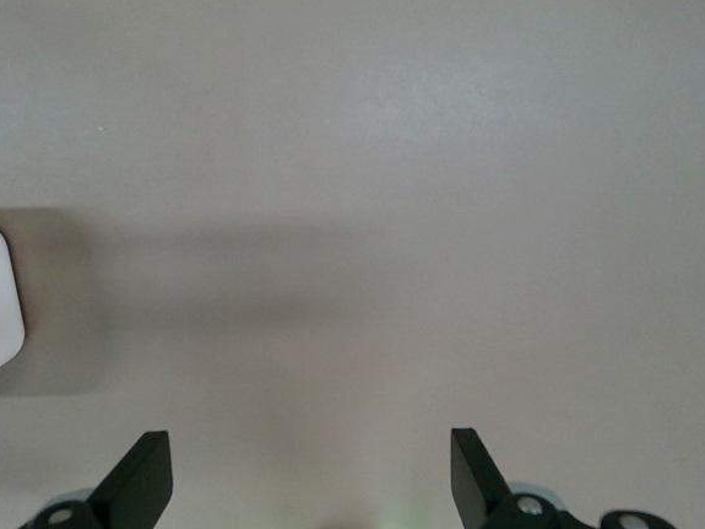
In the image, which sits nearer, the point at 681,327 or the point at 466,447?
the point at 466,447

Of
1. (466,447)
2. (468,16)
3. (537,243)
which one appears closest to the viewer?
(466,447)

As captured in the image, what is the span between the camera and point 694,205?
0.574m

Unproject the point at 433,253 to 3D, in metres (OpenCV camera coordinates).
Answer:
(0.100, -0.014, 0.592)

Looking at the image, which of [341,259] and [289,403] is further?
[289,403]

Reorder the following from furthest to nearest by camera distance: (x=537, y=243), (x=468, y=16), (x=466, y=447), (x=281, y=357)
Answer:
1. (x=281, y=357)
2. (x=537, y=243)
3. (x=468, y=16)
4. (x=466, y=447)

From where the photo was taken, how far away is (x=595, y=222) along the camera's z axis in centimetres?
58.0

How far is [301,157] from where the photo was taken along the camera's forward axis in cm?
56.8

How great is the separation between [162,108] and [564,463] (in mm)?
699

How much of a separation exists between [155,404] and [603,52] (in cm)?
71.2

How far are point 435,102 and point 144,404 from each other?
0.548 m

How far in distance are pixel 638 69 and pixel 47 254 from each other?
29.53 inches

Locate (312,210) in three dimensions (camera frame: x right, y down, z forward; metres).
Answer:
(-0.050, -0.066, 0.582)

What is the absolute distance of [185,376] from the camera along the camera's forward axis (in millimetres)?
633

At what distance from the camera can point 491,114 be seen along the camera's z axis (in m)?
0.554

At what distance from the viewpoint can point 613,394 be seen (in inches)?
24.80

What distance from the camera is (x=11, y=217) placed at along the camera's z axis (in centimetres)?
58.9

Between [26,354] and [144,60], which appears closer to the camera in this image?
[144,60]

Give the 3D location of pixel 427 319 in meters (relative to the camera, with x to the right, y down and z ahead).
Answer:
(0.095, 0.071, 0.611)

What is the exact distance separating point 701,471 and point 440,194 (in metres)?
0.528

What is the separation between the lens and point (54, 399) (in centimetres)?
64.4

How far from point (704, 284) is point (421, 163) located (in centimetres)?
38.6

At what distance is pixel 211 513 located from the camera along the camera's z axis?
682 mm
